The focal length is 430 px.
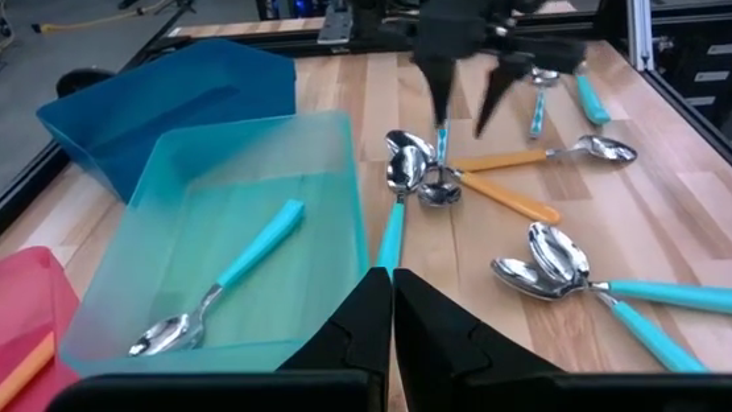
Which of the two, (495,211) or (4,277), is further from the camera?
(495,211)

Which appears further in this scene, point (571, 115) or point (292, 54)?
point (292, 54)

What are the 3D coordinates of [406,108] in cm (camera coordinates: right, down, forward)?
(5.1, -12.3, 54.7)

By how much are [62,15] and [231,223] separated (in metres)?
4.557

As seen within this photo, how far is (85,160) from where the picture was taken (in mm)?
427

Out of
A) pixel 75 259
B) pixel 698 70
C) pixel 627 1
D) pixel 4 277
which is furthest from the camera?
pixel 698 70

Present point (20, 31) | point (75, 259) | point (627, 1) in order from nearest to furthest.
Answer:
point (75, 259), point (627, 1), point (20, 31)

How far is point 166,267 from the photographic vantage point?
368 mm

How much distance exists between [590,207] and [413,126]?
21.5cm

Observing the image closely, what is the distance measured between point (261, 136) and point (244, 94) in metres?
0.079

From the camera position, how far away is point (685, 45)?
66.3cm

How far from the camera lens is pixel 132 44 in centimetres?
311.4

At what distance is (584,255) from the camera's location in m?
0.352

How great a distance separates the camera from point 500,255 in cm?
35.7

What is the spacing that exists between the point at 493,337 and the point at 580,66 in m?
0.337

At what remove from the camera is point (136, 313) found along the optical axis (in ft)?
1.031

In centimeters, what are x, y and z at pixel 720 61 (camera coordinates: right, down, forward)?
(54.3, -22.1, 67.4)

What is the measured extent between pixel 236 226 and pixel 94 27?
4.048m

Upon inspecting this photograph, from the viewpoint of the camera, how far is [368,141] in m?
0.499

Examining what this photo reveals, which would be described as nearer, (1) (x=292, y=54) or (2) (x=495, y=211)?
(2) (x=495, y=211)

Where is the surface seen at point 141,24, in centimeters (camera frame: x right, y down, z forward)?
(-183.1, -147.9, 341.2)

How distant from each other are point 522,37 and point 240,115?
0.993ft

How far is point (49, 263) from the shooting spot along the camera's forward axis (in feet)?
0.961
